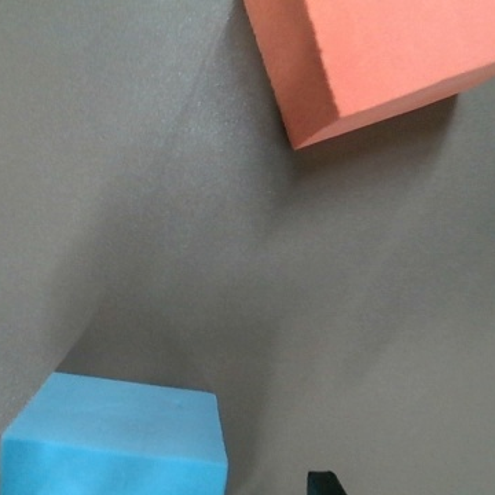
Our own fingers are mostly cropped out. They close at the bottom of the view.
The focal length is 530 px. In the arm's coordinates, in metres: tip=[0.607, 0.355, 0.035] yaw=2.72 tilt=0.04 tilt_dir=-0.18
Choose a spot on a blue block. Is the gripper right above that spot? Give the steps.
Blue block: at (113, 492)
Spot straight below the gripper: (151, 481)
Gap right in the image ≈ -0.007 m
Gap up in the image ≈ 0.009 m (measured parallel to the ground, though from here the point appears below the landing spot)
Image right, in the arm's axes = (cos(yaw), sin(yaw)) = (cos(2.72), sin(2.72)) = (-0.912, 0.409)
Image up, in the arm's axes = (-sin(yaw), cos(yaw)) = (-0.409, -0.912)
Move = gap right * image right + gap up * image up = -0.007 * (-0.912, 0.409) + 0.009 * (-0.409, -0.912) = (0.003, -0.011) m
Target = tip + move = (0.607, 0.355) + (0.003, -0.011) = (0.610, 0.344) m
Distance to move = sqrt(0.003^2 + (-0.011)^2) = 0.011 m
Lined up (within 0.02 m)? 0.011 < 0.02, so yes
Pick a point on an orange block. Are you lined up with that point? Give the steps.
Orange block: at (402, 39)
Spot straight below the gripper: (151, 481)
Gap right in the image ≈ 0.064 m
Gap up in the image ≈ 0.123 m
Image right, in the arm's axes = (cos(yaw), sin(yaw)) = (cos(2.72), sin(2.72)) = (-0.912, 0.409)
Image up, in the arm's axes = (-sin(yaw), cos(yaw)) = (-0.409, -0.912)
Move = gap right * image right + gap up * image up = 0.064 * (-0.912, 0.409) + 0.123 * (-0.409, -0.912) = (-0.109, -0.086) m
Target = tip + move = (0.607, 0.355) + (-0.109, -0.086) = (0.498, 0.269) m
Distance to move = sqrt((-0.109)^2 + (-0.086)^2) = 0.139 m
Lined up (within 0.02 m)? 0.139 >= 0.02, so no
